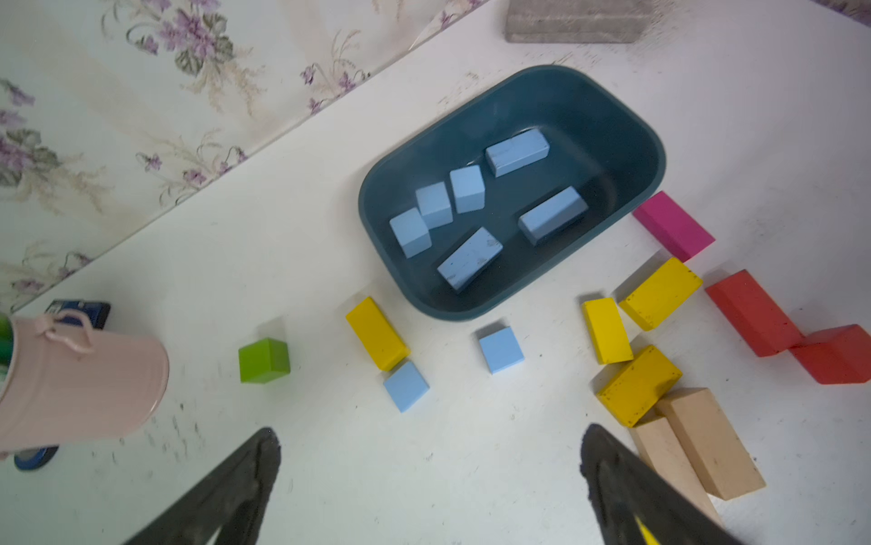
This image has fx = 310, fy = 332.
Express the blue building blocks's location in a fingertip-centered frame whose axes match the camera (x right, y down, z forward). Units: inches.
Answer: (1.4, -4.8, 8.1)
